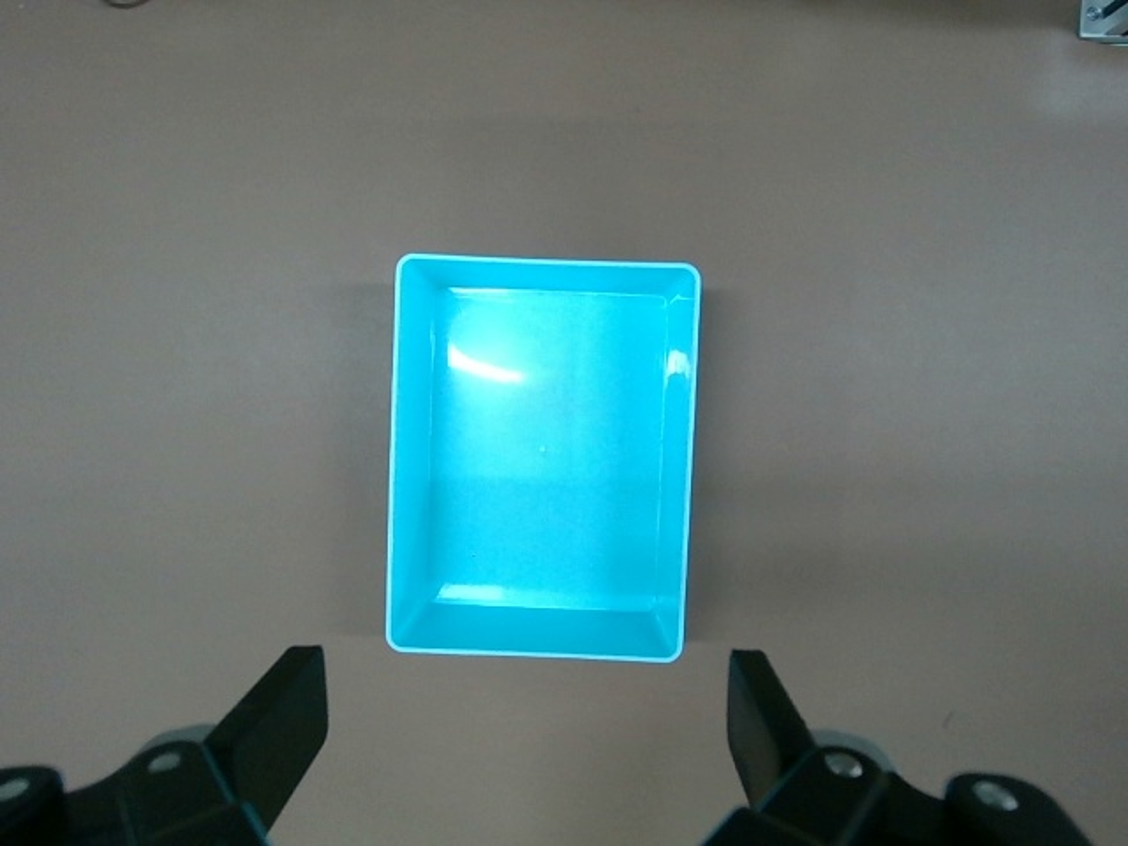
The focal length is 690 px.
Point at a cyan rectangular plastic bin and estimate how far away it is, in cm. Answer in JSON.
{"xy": [547, 374], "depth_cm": 64.3}
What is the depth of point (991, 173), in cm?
63.5
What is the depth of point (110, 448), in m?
0.644
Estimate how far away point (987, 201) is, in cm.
63.6
